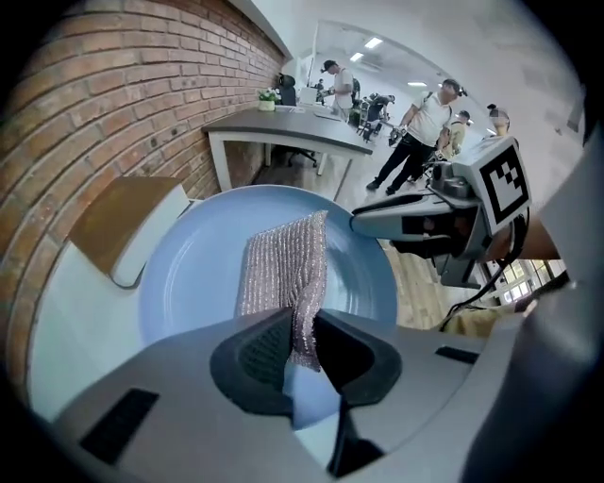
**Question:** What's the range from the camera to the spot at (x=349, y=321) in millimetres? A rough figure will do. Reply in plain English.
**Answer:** Estimated at 74 mm.

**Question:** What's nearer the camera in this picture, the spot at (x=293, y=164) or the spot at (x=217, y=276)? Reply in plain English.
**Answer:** The spot at (x=217, y=276) is the nearer one.

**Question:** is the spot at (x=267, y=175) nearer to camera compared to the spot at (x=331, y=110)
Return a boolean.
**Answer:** true

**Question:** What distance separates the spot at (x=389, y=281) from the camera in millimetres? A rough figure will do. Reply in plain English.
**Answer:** About 142 mm from the camera.

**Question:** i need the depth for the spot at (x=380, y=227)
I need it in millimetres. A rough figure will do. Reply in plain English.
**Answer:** Somewhere near 143 mm.

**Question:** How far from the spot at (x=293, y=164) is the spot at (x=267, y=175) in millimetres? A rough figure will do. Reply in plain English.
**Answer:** Close to 531 mm.

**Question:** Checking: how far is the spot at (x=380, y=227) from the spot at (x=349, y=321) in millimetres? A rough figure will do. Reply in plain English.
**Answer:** Close to 109 mm.

